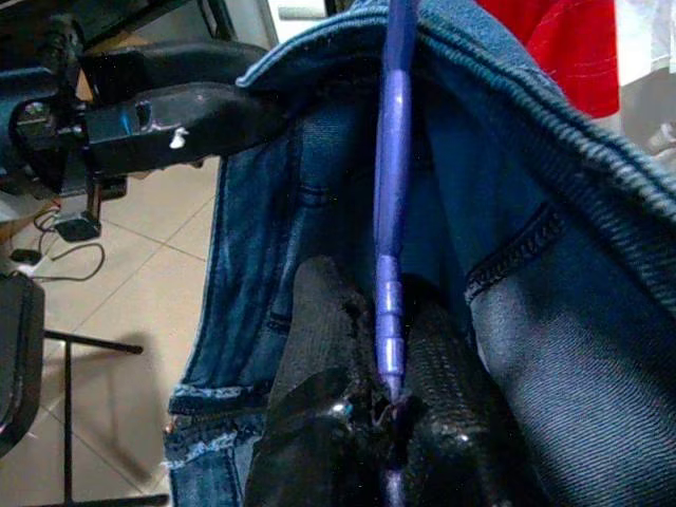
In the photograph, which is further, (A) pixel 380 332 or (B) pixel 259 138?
(B) pixel 259 138

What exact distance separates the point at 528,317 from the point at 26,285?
3.210 ft

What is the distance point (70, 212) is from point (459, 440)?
0.140m

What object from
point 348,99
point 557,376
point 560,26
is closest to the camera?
point 557,376

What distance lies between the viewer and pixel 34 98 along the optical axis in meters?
0.142

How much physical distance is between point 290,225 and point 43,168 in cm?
9.1

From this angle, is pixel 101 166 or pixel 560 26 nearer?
pixel 101 166

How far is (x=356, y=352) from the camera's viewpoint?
0.206ft

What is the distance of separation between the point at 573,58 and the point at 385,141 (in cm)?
58.9

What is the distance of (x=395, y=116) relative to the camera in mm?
81

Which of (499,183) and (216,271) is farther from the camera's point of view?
(216,271)

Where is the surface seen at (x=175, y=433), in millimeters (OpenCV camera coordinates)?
(-70, 80, 182)

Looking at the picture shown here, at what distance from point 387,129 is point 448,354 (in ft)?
0.141

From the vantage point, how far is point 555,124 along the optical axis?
0.213 ft

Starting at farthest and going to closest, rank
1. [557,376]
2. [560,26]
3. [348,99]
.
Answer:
[560,26] → [348,99] → [557,376]

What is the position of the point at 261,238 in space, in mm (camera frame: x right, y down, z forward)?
(-30, -4, 169)

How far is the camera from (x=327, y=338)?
2.57 inches

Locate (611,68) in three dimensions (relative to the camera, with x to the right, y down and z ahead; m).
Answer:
(0.352, -0.231, 0.537)

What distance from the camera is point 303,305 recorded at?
0.075 m

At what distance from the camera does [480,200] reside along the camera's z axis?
11.1cm

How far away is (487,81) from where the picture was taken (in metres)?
0.072

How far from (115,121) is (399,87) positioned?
11.0cm

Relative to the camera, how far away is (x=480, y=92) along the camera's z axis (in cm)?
7.6
